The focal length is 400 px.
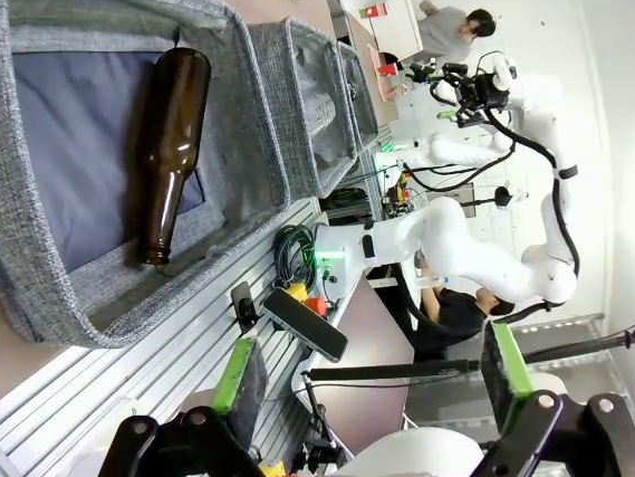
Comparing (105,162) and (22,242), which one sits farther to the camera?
(105,162)

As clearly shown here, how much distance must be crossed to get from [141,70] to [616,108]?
11.578 ft

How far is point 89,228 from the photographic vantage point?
264 millimetres

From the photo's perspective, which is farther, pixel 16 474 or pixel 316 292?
pixel 316 292

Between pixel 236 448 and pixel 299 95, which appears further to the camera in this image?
pixel 299 95

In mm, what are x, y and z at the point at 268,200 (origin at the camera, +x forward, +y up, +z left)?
(420, 40, 51)

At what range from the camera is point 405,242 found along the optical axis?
3.173ft

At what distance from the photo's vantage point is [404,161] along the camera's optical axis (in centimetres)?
208.3

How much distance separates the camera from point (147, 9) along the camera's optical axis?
0.275 metres

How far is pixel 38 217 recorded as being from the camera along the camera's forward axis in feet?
0.491

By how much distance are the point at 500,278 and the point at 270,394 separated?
0.571 metres

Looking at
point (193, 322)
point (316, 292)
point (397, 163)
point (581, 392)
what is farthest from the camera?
point (581, 392)

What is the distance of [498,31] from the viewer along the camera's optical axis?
9.685 ft

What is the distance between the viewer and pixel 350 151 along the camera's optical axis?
2.323 feet

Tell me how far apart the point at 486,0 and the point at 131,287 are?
12.158 ft

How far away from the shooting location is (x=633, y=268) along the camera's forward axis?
2729 millimetres

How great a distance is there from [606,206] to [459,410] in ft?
7.482

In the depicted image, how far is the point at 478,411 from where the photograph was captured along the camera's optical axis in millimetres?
3027

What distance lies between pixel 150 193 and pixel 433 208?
759 mm

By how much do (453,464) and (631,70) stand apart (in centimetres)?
322.5

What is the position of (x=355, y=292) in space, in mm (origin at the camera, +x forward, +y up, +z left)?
(1194, -159, -113)

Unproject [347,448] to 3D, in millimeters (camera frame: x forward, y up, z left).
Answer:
(811, -463, -69)

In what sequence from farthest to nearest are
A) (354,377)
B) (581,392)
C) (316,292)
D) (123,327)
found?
(581,392), (316,292), (354,377), (123,327)
